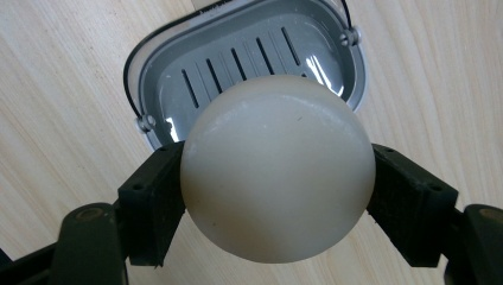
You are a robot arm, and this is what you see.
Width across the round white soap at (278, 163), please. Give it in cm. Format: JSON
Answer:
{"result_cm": 6.1}
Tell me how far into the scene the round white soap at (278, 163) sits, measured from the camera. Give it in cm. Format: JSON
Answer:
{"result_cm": 7.6}
